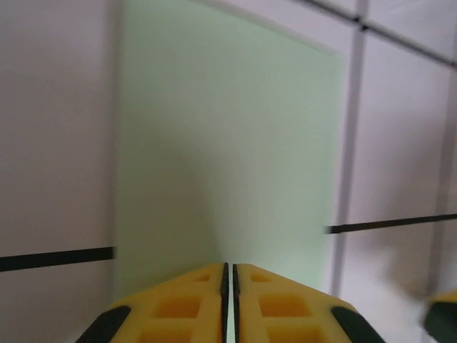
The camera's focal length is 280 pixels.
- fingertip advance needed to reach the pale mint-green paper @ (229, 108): 0.035 m
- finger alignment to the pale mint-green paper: left by 0.001 m / up by 0.047 m
